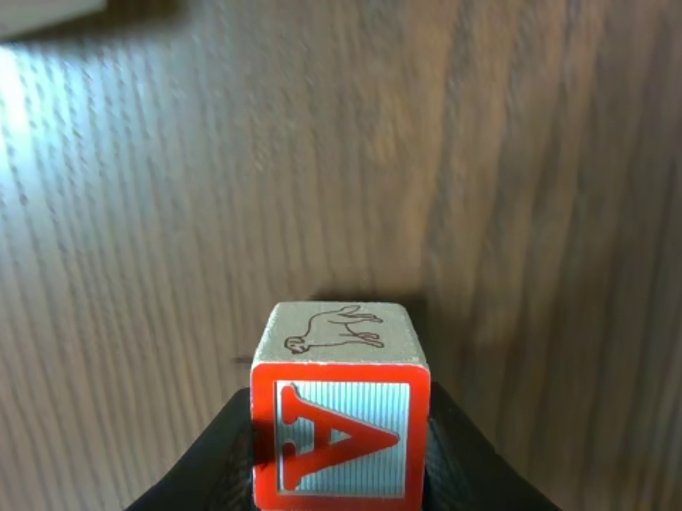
1. In three-dimensional space, how far apart are pixel column 603, row 251 and the cube at column 338, row 425?
Straight line: 88 millimetres.
2. camera to pixel column 556, row 33 distance pls
The depth is 105 millimetres.
3. How far is pixel column 130, row 166 to pixel column 128, row 66?
The distance is about 22 millimetres.
